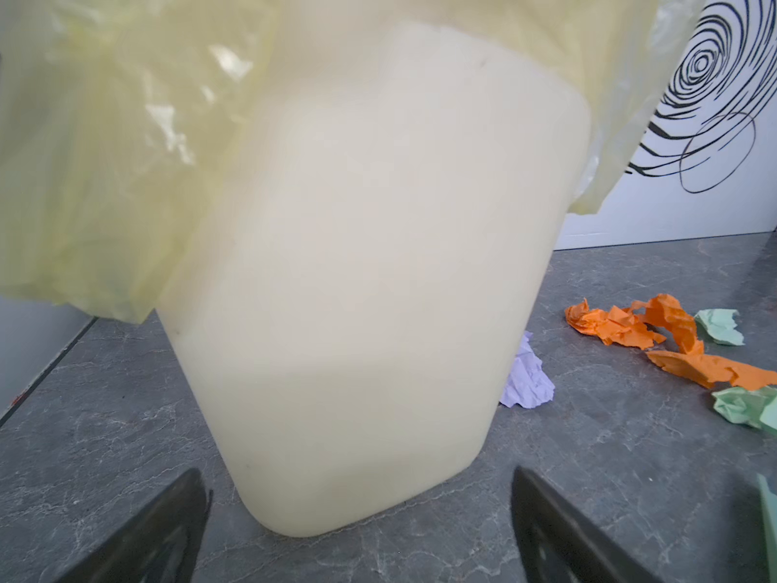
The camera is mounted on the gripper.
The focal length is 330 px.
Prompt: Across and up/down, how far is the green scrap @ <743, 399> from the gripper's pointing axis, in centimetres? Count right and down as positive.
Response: (31.1, 9.8)

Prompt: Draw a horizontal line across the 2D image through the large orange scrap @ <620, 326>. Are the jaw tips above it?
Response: No.

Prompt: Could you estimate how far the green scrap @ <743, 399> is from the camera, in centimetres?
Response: 26.1

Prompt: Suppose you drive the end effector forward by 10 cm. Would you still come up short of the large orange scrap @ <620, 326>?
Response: Yes.

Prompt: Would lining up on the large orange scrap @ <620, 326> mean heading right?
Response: Yes.

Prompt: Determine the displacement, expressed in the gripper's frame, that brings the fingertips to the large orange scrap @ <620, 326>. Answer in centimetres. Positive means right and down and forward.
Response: (28.4, 9.6, 23.3)

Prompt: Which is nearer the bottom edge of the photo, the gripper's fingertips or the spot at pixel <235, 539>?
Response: The spot at pixel <235, 539>.

